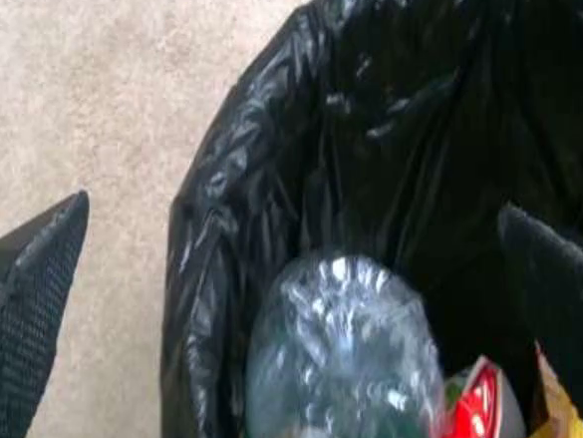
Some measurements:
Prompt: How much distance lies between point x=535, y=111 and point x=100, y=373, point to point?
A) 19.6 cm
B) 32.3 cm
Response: B

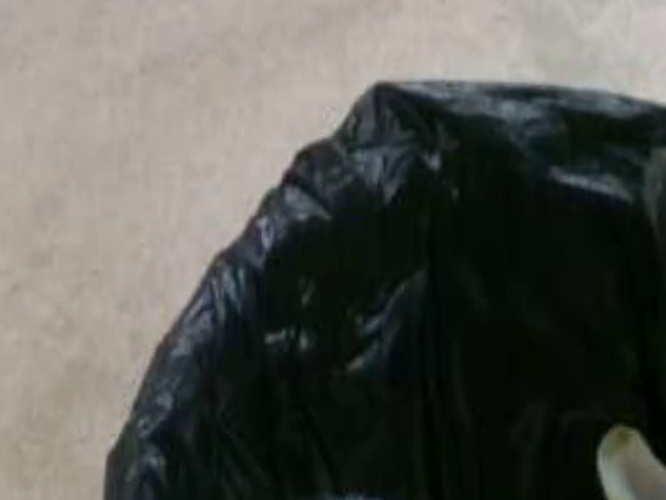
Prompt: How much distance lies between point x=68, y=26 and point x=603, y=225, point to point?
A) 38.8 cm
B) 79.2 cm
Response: B

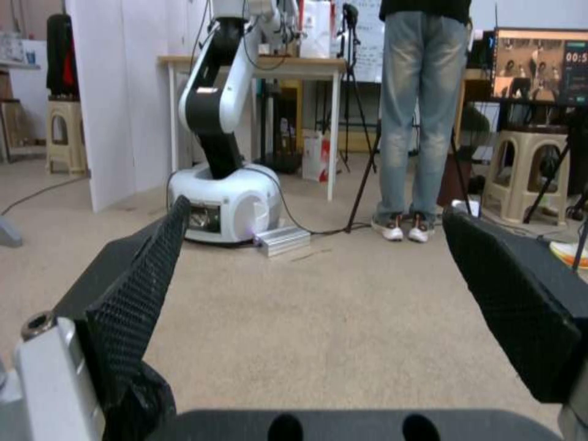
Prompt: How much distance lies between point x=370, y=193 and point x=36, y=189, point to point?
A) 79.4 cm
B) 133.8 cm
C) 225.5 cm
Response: C

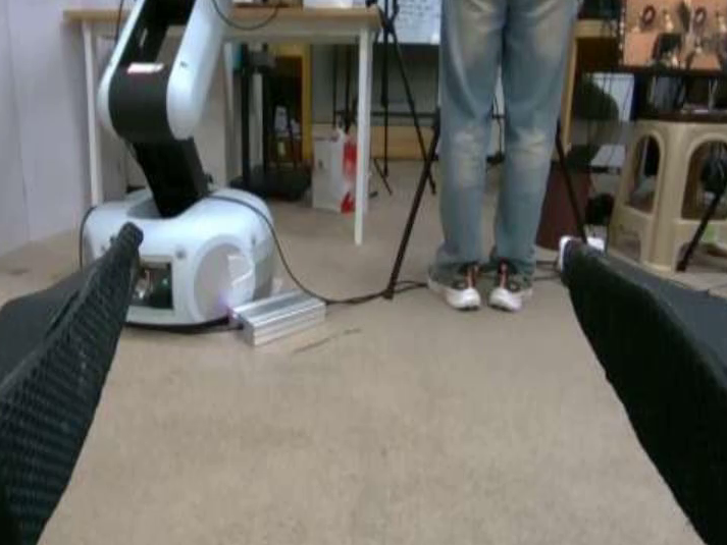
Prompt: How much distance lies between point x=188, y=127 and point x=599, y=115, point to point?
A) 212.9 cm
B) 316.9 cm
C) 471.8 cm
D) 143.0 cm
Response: A

